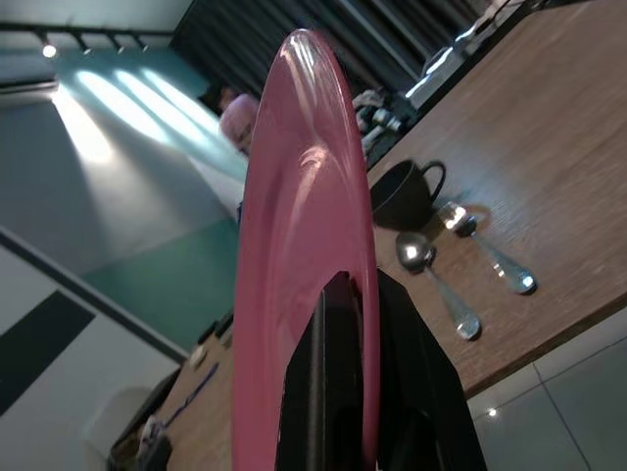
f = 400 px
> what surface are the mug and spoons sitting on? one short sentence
They're on a brown wood-look tabletop.
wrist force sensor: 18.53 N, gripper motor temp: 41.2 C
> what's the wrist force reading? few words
18.53 N
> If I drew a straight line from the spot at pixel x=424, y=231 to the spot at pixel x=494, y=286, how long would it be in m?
Close to 0.168 meters.
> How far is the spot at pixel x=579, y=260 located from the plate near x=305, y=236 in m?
Around 0.196 meters, point to point.
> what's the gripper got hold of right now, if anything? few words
a pink plate
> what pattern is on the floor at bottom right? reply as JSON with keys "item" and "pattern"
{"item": "floor", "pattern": "large tiles with thin dark joint lines"}
